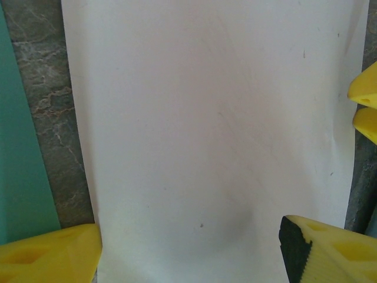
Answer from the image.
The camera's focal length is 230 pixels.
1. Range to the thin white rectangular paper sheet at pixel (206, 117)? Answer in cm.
11.3 cm
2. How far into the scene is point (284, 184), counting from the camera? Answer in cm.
14.8 cm
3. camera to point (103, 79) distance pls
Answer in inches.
3.5 in
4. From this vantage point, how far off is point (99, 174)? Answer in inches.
3.6 in
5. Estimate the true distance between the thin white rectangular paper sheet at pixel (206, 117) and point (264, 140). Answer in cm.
4.3 cm
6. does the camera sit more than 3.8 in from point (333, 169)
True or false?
true
